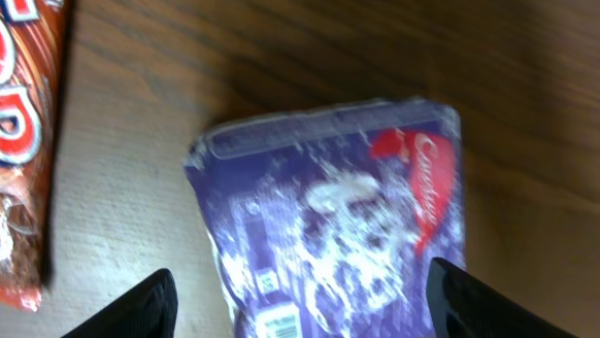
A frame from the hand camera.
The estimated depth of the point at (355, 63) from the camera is 19.1 centimetres.
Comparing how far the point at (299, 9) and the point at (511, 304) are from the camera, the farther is the point at (299, 9).
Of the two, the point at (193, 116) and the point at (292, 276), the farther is the point at (193, 116).
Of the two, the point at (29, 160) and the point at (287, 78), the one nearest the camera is the point at (29, 160).
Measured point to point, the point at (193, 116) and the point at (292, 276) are 9.6 centimetres apart.
